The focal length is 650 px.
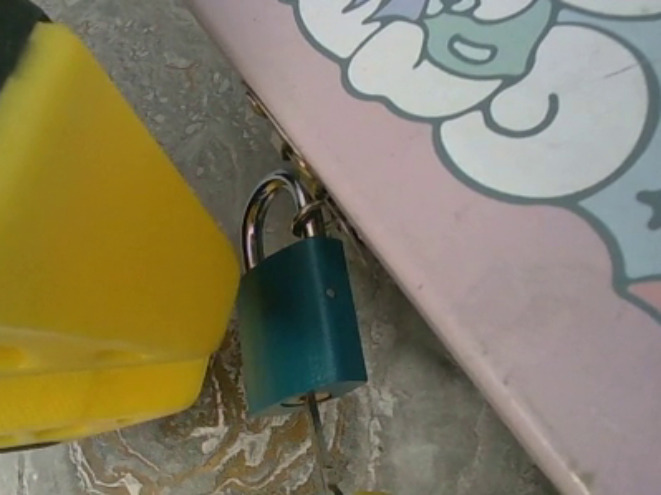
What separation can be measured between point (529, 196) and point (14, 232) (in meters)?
0.049

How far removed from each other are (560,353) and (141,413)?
3.29 inches

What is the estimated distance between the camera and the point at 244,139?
0.628 ft

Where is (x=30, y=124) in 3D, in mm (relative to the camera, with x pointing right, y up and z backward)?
(-29, 12, -64)

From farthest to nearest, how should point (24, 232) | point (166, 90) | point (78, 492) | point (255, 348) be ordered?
1. point (166, 90)
2. point (78, 492)
3. point (255, 348)
4. point (24, 232)

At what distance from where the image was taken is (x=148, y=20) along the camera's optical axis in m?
0.241

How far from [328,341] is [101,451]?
3.51 inches

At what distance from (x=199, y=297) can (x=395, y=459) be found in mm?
65

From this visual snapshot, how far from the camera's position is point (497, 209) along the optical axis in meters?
0.064

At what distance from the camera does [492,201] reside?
2.53 inches

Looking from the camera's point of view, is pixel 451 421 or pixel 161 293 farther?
pixel 451 421

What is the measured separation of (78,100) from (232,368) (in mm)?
97

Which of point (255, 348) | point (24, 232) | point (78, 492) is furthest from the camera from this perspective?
point (78, 492)

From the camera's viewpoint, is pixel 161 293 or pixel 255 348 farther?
pixel 255 348

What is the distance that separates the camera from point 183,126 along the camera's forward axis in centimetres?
20.5

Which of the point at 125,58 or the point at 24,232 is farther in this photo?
the point at 125,58

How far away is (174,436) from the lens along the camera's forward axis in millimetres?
152

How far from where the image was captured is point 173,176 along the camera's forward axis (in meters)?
0.081

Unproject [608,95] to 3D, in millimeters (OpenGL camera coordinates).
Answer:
(27, 15, -63)

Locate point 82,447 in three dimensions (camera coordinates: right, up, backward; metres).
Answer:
(-0.063, -0.051, -0.161)

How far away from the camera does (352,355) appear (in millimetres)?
102

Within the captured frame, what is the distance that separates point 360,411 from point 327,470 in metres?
0.015

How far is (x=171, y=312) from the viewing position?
80 millimetres
